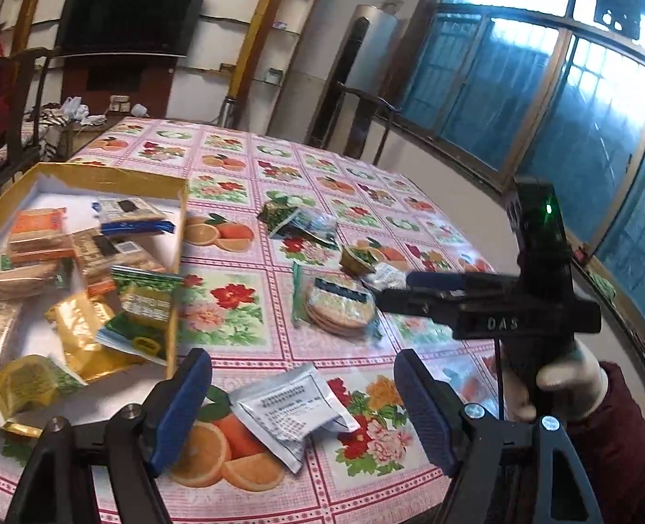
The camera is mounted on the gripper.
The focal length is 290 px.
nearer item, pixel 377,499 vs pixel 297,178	pixel 377,499
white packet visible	true
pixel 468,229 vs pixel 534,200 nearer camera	pixel 534,200
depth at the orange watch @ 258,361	not in view
